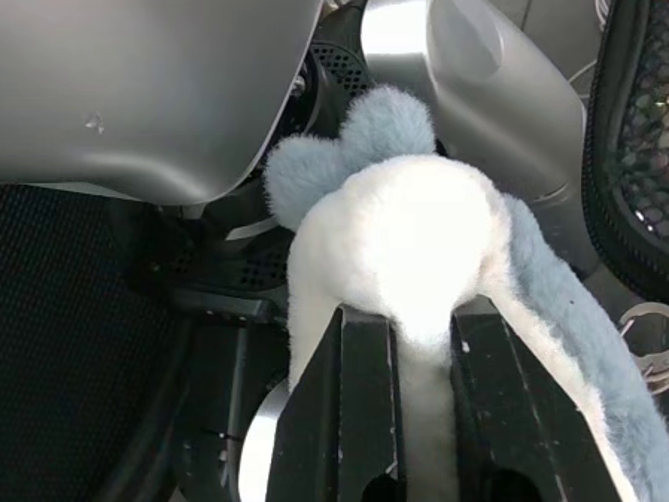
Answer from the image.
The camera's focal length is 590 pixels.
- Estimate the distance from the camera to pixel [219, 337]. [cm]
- Along the camera's viewing axis, pixel [219, 337] is 27.9 cm out.
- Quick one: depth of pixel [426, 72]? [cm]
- From the look of it, pixel [426, 72] is 28.0 cm from the camera.
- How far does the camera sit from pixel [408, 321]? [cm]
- The camera is separated from pixel [408, 321] by 8.5 cm.
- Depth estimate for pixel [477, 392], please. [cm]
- Looking through the camera, pixel [477, 392] is about 7.1 cm away.
